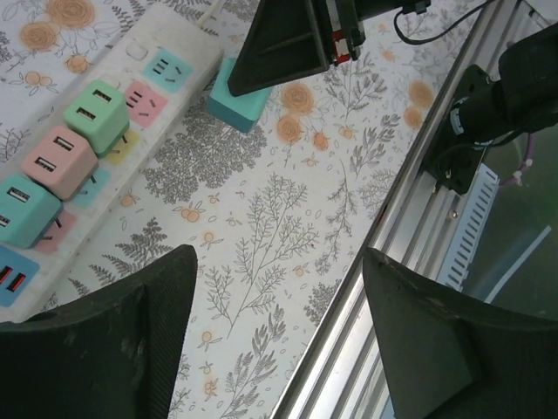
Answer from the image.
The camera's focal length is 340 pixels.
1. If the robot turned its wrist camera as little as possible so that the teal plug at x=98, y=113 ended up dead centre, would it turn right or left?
left
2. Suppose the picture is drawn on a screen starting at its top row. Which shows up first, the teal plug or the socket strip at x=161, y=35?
the socket strip
